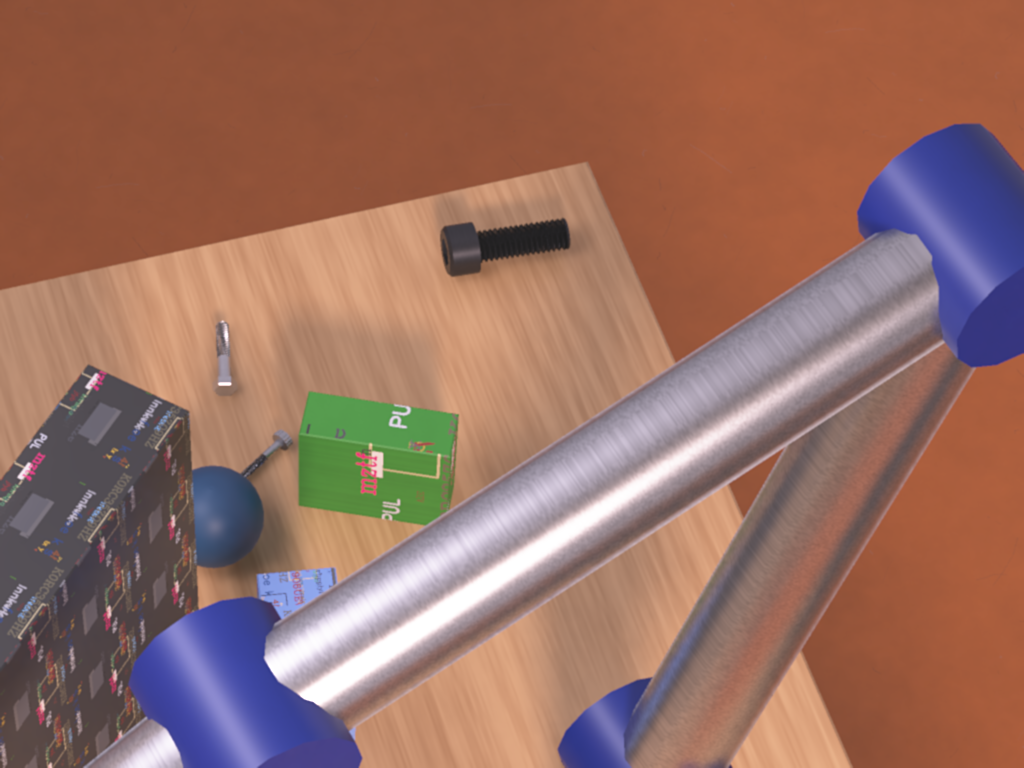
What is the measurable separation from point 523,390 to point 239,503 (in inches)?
8.10

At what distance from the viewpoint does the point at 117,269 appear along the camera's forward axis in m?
1.924

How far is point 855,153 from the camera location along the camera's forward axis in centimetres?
322.4

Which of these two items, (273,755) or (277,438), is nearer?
(273,755)

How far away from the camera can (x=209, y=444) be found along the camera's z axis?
1853 mm

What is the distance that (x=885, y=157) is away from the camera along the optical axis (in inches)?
126.88

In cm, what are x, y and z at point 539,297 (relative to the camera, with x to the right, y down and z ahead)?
(1.6, -5.2, 192.9)

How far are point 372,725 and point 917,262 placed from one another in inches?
23.48

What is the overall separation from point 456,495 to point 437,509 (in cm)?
3.2

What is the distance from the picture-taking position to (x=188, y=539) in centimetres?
160.8

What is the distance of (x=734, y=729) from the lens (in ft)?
4.764

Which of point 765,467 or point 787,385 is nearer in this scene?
point 787,385

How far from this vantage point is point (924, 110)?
326.2 cm

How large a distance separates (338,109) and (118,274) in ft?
4.324

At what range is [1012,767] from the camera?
110.93 inches

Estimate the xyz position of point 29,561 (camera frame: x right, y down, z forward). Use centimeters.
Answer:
(-22.0, 8.1, 147.4)

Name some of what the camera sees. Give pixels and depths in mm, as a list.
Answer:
- box [376,458]: 1781 mm

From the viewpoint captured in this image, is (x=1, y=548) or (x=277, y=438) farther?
(x=277, y=438)
